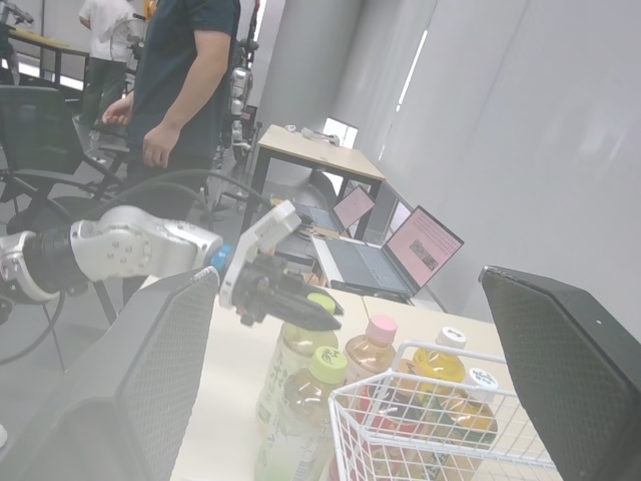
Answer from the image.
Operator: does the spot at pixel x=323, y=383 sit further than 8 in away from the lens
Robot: yep
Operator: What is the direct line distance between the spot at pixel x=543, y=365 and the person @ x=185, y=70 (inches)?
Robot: about 44 in
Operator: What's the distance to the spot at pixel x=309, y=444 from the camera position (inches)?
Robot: about 13 in
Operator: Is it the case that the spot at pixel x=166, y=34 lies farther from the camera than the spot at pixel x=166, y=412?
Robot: yep
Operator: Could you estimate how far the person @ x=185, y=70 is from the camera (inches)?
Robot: about 40 in
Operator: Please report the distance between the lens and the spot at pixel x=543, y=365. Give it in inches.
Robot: about 3 in
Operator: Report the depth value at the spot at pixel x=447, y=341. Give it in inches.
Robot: about 14 in
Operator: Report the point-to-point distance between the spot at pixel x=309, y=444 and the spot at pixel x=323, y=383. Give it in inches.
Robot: about 2 in
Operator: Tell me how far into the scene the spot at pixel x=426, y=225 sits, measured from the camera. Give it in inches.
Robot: about 49 in
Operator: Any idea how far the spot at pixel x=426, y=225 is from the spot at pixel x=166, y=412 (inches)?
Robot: about 48 in
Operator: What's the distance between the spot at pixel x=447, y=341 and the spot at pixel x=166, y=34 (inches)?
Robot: about 40 in
